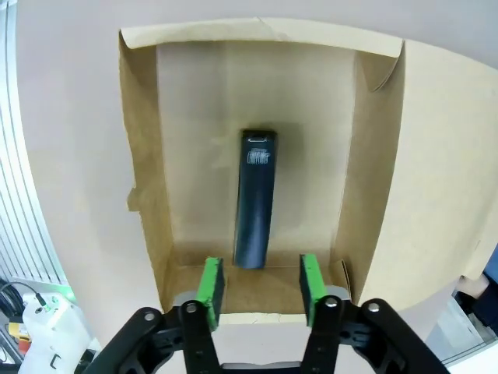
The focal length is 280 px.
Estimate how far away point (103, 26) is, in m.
0.210
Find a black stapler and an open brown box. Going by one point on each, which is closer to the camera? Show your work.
Black stapler: at (256, 199), depth ≈ 23.5 cm
Open brown box: at (144, 179), depth ≈ 21.0 cm
Depths: 21.0 < 23.5
Closer to the camera: open brown box
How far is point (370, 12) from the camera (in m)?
0.210
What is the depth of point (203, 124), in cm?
25.3
